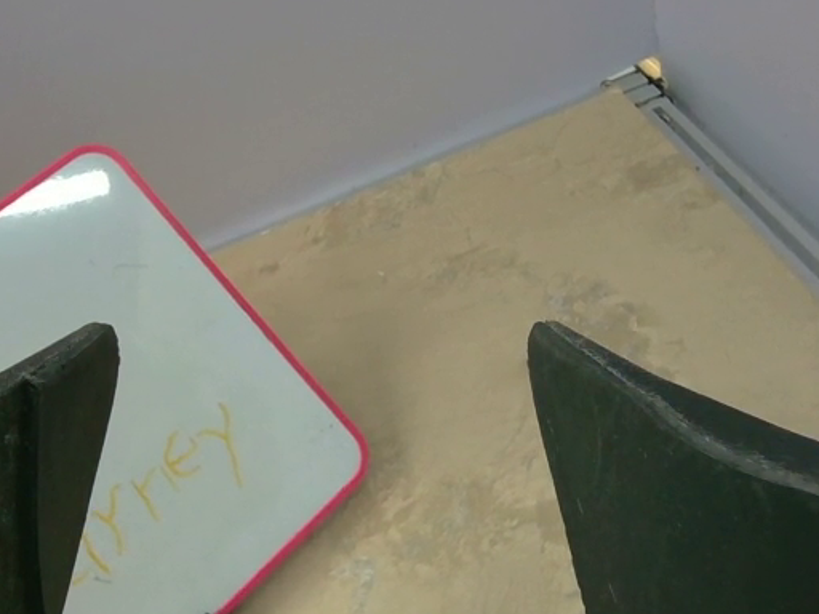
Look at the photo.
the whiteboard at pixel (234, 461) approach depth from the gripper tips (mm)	105
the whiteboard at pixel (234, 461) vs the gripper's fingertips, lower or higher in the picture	lower
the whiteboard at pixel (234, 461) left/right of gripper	left
